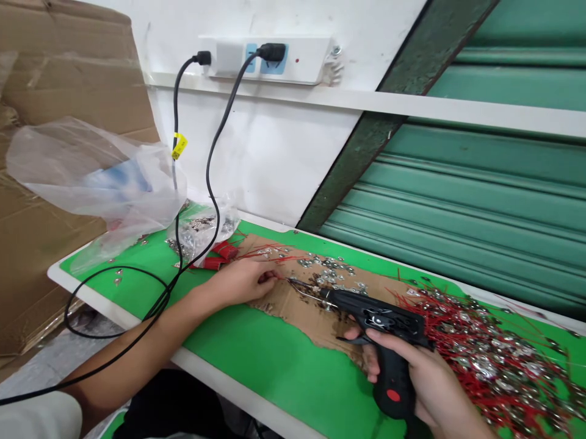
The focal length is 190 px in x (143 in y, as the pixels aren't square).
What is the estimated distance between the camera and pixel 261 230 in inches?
18.62

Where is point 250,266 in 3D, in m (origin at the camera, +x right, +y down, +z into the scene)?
(-0.069, 0.103, 0.305)

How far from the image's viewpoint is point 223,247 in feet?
1.214

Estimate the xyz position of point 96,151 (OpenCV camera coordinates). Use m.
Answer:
(-0.345, -0.165, 0.258)

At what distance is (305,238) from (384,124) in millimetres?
309

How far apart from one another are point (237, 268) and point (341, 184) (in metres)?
0.286

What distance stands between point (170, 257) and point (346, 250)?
39.7 cm

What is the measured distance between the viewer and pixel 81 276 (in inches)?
10.64

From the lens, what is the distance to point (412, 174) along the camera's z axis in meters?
0.393

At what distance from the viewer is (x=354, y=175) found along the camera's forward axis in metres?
0.389

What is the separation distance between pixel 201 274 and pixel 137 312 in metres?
0.131

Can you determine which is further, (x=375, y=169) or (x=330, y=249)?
(x=330, y=249)

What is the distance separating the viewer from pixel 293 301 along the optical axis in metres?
0.354

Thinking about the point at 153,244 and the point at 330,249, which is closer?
the point at 153,244

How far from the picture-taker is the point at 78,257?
0.291m

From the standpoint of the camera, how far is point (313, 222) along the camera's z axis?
515 mm

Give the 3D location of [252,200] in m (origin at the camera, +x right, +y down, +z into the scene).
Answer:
(-0.110, -0.068, 0.503)

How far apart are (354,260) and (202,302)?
1.138 feet

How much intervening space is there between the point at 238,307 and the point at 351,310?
174mm

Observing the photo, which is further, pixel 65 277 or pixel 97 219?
pixel 97 219

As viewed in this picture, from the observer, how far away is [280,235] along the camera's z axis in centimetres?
47.4
